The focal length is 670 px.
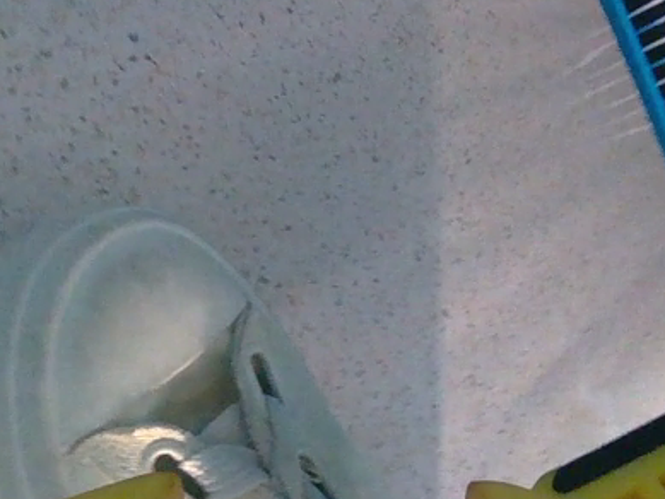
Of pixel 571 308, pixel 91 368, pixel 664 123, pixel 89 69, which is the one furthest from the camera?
pixel 664 123

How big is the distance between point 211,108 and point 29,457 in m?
0.160

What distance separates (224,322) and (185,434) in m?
0.033

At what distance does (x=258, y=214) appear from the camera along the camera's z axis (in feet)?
0.893

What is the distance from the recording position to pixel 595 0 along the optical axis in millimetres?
607

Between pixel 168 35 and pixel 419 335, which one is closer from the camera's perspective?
pixel 168 35

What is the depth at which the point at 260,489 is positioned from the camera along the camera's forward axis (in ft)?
0.552

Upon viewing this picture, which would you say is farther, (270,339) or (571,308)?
(571,308)

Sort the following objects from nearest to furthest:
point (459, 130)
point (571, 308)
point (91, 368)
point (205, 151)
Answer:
1. point (91, 368)
2. point (205, 151)
3. point (459, 130)
4. point (571, 308)

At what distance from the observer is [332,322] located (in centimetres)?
28.4

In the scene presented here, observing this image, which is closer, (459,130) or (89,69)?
(89,69)

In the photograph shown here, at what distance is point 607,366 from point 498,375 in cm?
12.4

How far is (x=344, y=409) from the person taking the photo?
10.79 inches

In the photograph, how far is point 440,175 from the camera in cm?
36.7

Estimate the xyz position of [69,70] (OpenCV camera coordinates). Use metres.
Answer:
(-0.093, -0.063, 0.233)

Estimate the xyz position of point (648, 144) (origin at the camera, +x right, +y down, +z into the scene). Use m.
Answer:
(0.281, -0.093, 0.599)

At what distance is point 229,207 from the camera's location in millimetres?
264

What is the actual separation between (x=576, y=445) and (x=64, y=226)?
1.055ft

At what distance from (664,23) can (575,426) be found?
46.2 cm

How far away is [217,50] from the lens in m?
0.283

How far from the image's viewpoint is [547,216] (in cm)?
43.6

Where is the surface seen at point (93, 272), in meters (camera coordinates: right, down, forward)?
(-0.060, 0.006, 0.166)

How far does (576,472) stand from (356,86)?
247 mm
